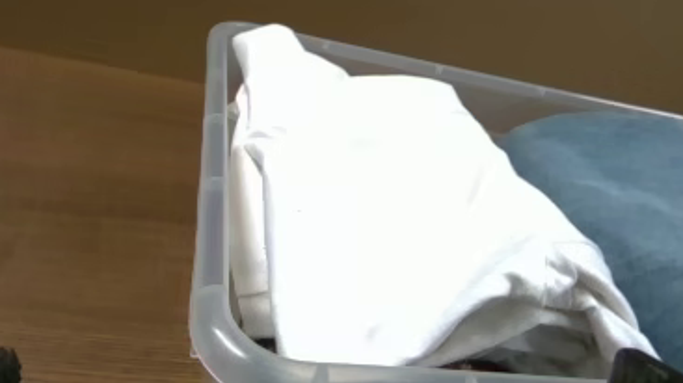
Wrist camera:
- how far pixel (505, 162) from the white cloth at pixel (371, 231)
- About 120 mm
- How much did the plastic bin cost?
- Can't tell from the photo.
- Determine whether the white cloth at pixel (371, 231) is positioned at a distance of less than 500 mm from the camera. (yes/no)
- Yes
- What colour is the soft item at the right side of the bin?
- It is a greyish blue.
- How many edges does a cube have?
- A cube has 12 edges.
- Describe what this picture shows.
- A translucent plastic bin holding folded or bunched-up fabric sits on a brown wood-look surface.
